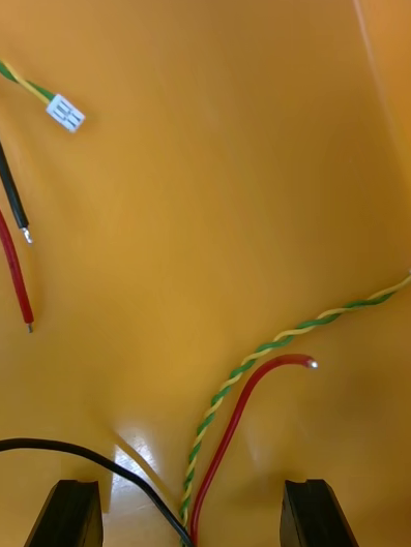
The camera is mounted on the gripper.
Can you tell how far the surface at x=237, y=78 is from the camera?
About 7.8 centimeters

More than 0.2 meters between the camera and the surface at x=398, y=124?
Nope

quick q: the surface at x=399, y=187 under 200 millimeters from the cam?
Yep

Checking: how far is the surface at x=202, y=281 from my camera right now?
About 8.9 centimeters

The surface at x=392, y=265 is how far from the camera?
About 9.2 centimeters

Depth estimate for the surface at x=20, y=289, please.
About 8.3 centimeters

